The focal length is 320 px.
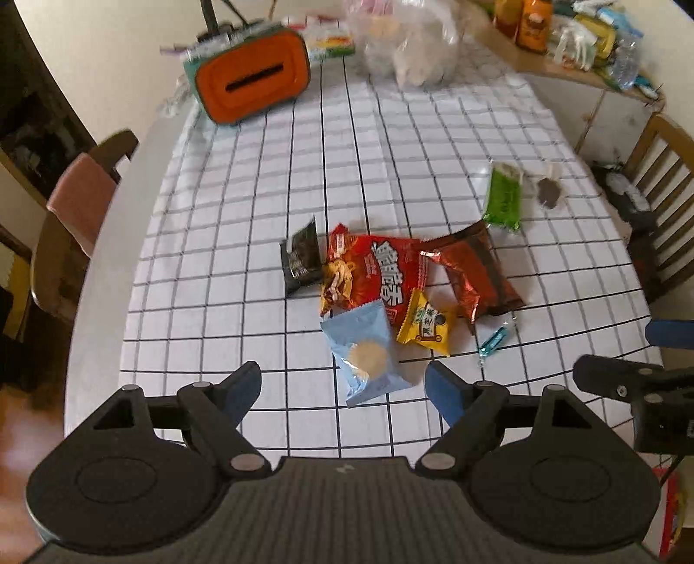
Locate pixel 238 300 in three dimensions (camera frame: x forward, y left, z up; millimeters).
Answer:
(344, 115, -13)

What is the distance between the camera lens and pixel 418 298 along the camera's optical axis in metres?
0.311

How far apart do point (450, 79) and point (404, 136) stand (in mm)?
214

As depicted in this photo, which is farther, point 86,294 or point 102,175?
point 102,175

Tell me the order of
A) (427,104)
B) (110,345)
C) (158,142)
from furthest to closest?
(158,142) → (427,104) → (110,345)

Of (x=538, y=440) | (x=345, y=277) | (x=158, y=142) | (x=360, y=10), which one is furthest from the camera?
(x=158, y=142)

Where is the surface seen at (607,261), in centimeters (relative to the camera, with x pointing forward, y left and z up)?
(32.0, -34.1, 3.5)

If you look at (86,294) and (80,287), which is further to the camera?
(80,287)

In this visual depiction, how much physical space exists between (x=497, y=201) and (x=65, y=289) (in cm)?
74.4

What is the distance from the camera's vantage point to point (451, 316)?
0.304 meters

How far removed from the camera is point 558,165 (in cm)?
39.4

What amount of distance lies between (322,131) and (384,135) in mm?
96

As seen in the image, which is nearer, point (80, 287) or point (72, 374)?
point (72, 374)

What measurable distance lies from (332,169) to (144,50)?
777mm

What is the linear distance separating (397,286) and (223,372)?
0.196 metres

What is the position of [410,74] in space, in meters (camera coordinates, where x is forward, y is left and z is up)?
(0.463, -0.115, 0.367)

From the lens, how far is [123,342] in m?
0.334

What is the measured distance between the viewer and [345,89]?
506mm

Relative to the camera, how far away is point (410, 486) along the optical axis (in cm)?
5.4

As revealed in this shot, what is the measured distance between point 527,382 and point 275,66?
0.554 m

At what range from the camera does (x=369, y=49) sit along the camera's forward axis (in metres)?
0.440

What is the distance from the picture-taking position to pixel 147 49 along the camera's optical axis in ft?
1.967

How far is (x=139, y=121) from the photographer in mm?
818
